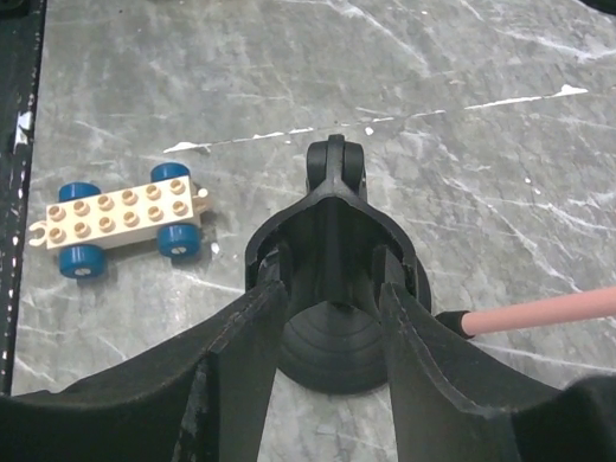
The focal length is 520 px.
Q: Which has more distance from the camera: the spot at pixel (134, 256) or the stand clip at (332, 228)?
A: the spot at pixel (134, 256)
Q: Measure how far the spot at pixel (134, 256) and the stand clip at (332, 228) are from each other. Measure in inches.
A: approximately 9.4 inches
Q: Distance from the spot at pixel (393, 114) to the spot at pixel (398, 243)? Measure in inches.
A: approximately 10.0 inches
Q: Relative to the camera, is the spot at pixel (398, 243) farther off than the spot at pixel (187, 165)? Return a boolean.
A: false
Q: Is the spot at pixel (488, 228) in excess of 30 inches from the lens? Return a boolean.
A: false
Q: Compute the depth of the spot at pixel (379, 27) in camera coordinates. Measure in inches.
A: approximately 16.8 inches
Q: Based on this photo, what's the distance between the spot at pixel (488, 228) and the spot at pixel (379, 27)? Measure in inches.
A: approximately 7.7 inches
Q: Depth reading at the spot at pixel (393, 114)? Measure in inches.
A: approximately 15.4 inches
